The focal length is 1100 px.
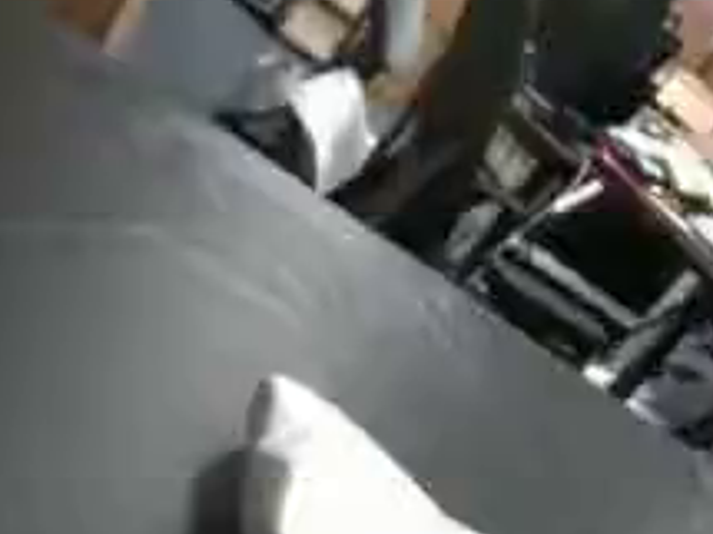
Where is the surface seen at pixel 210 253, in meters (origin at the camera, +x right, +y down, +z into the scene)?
(-0.058, -0.005, 0.429)

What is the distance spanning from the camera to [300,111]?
11.818ft

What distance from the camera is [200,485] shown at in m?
0.288

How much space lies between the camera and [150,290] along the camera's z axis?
368 millimetres

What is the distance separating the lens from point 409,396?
440 millimetres

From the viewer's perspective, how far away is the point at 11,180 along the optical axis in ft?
1.205

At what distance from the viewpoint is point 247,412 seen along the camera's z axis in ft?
1.115

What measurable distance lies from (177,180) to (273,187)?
0.093m

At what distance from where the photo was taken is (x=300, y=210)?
0.556 m

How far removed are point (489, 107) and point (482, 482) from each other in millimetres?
1310

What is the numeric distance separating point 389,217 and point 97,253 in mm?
1386

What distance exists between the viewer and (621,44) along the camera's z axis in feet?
7.915

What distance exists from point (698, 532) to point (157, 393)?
32.4cm

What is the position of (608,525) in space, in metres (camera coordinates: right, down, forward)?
(0.104, 0.109, 0.462)

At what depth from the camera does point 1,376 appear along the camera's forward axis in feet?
0.882

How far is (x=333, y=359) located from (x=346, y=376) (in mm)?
11

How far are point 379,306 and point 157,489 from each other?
0.244m

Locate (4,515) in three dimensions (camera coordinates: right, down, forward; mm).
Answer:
(-76, 54, 228)
